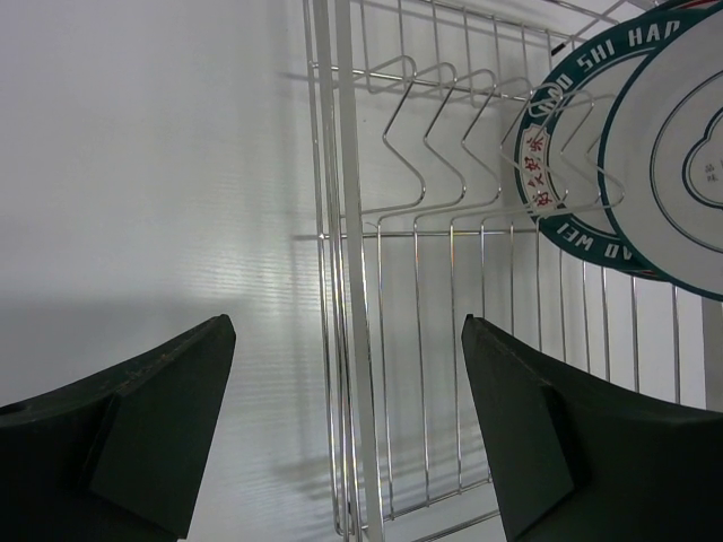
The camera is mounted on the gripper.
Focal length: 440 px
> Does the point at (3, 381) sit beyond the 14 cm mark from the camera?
Yep
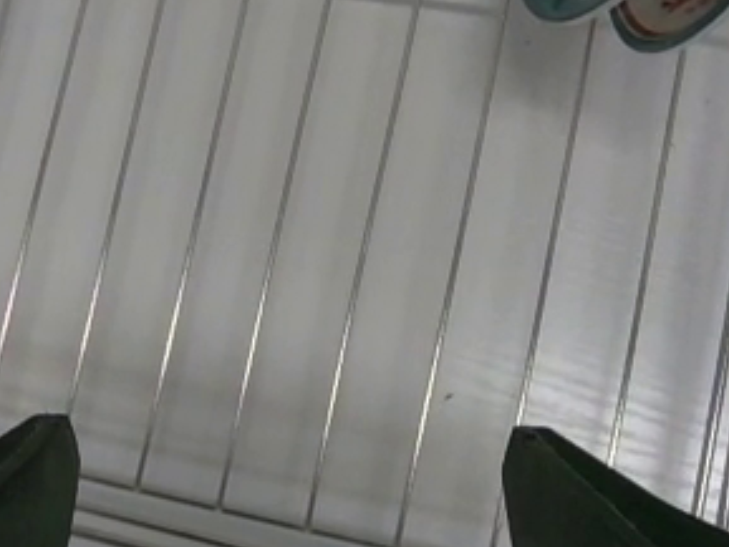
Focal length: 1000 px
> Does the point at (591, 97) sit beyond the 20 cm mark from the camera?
Yep
